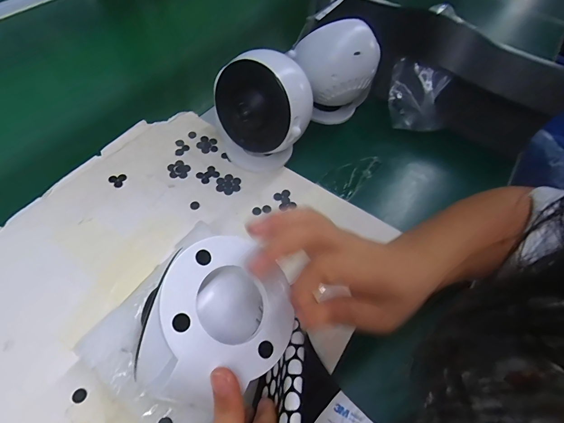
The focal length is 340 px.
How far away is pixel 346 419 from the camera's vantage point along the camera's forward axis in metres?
0.276

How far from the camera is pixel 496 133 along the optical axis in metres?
0.465

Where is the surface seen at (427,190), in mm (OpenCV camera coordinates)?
(189, -27, 437)

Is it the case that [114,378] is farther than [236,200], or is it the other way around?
[236,200]

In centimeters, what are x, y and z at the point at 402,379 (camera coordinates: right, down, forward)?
(13.7, 19.1, 38.4)

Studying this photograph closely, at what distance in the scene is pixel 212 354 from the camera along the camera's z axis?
187mm

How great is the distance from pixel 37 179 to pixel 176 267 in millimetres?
1172

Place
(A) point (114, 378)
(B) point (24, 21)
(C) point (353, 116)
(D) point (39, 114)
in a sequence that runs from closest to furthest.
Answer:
(A) point (114, 378) → (C) point (353, 116) → (B) point (24, 21) → (D) point (39, 114)

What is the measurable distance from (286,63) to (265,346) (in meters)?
0.290

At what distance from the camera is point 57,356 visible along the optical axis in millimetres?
283

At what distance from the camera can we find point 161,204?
0.374 metres

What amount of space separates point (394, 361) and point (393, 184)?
0.698 feet

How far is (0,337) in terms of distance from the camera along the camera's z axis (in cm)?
28.4

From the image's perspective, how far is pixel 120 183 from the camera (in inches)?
15.13

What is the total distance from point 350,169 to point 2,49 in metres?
1.080

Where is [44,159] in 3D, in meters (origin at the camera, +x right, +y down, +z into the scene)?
(-0.768, -0.169, 1.087)

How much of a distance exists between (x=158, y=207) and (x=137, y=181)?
47 mm

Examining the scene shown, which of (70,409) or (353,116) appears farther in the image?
(353,116)

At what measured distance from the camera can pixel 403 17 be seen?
56.3cm

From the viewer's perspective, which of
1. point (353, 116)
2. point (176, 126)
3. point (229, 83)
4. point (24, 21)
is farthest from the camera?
point (24, 21)

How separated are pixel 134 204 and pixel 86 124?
0.922 metres

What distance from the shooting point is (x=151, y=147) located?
415mm

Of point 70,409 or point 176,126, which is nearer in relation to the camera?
point 70,409
